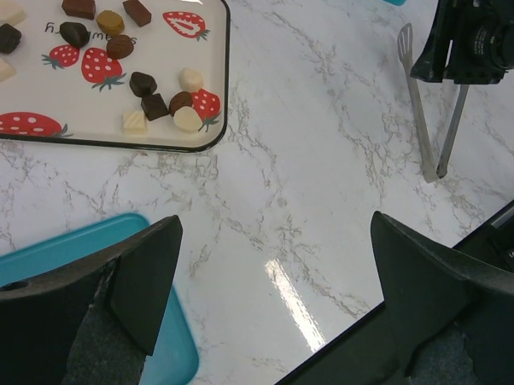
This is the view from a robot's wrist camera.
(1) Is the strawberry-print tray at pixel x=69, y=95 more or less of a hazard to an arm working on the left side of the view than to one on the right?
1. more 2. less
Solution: 1
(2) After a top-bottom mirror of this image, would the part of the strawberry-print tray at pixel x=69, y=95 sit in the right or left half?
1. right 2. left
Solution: 2
